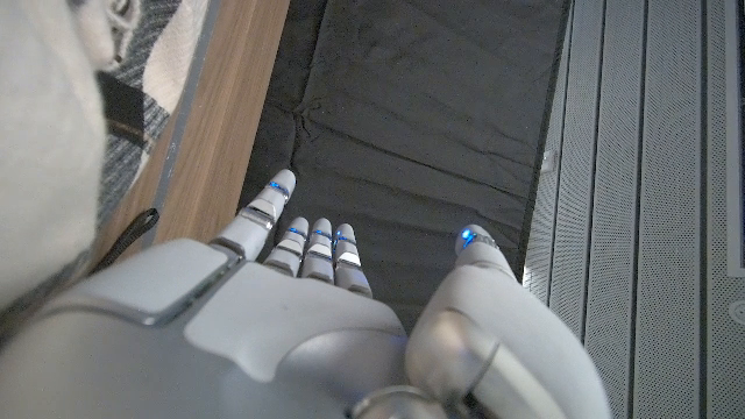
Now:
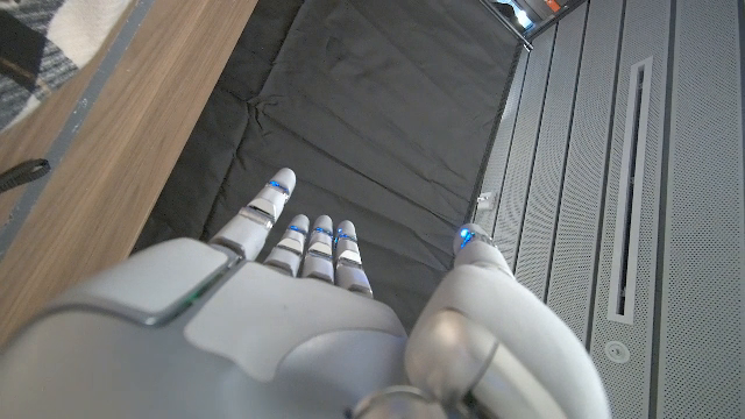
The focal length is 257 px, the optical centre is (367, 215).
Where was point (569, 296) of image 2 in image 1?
[670, 249]
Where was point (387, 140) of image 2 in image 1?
[433, 118]
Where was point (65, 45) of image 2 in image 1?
[158, 95]
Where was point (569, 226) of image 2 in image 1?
[658, 172]
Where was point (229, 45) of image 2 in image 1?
[271, 59]
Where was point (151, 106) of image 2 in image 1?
[220, 136]
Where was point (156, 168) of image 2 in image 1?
[229, 193]
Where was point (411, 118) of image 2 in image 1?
[455, 88]
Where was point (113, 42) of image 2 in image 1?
[187, 82]
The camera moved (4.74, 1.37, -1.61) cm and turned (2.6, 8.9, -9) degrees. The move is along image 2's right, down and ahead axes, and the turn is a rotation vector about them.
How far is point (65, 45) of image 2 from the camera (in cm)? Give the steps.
In image 1: (158, 95)
Lens distortion: small, but non-square pixels can throw off triangulation
Depth ≈ 18.0 cm
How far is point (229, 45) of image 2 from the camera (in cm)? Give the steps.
In image 1: (271, 59)
Lens distortion: small, but non-square pixels can throw off triangulation
Depth ≈ 49.1 cm
